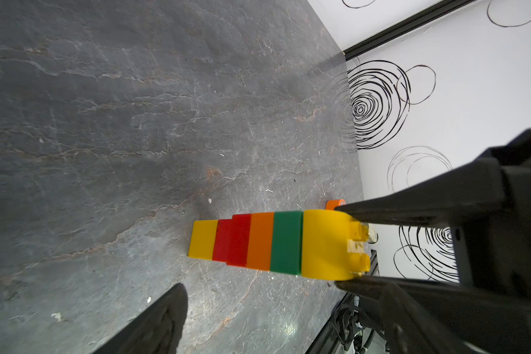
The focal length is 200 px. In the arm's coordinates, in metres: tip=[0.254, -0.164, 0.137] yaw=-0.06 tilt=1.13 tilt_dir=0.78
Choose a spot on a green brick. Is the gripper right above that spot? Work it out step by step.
Green brick: pixel (286, 239)
Where the gripper would land: (158, 267)
Error right in the image ~ 0.009 m
Error up in the image ~ 0.022 m
Image right, in the arm's axes = (cos(yaw), sin(yaw)) = (cos(-0.06), sin(-0.06)) = (0.998, -0.060)
Image up, in the arm's axes = (-sin(yaw), cos(yaw)) = (0.060, 0.998)
Move = error right * image right + error up * image up = 0.009 * (0.998, -0.060) + 0.022 * (0.060, 0.998) = (0.010, 0.021) m
New position = tip + move = (0.254, -0.164) + (0.010, 0.021) = (0.264, -0.143) m
Length of the move = sqrt(0.010**2 + 0.021**2) = 0.023 m
Lined up (within 0.02 m)? 0.023 >= 0.02, so no
